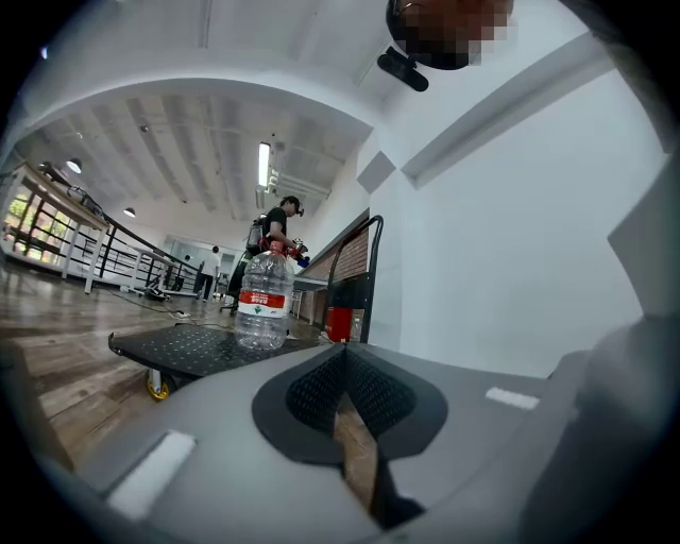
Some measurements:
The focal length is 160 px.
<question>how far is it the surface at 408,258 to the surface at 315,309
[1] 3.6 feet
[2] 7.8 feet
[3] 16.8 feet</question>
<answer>3</answer>
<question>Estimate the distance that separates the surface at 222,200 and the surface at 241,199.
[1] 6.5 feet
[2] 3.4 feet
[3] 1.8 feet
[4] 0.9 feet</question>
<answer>1</answer>
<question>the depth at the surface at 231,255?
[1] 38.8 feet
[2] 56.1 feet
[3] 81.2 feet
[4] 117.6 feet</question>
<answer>1</answer>
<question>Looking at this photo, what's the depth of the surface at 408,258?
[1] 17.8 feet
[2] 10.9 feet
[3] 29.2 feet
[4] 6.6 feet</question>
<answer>4</answer>
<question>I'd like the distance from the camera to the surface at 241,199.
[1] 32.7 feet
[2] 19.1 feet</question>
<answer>1</answer>
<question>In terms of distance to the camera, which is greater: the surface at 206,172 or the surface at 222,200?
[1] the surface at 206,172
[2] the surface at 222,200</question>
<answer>2</answer>
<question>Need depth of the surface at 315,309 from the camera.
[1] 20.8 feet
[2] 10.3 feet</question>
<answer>1</answer>
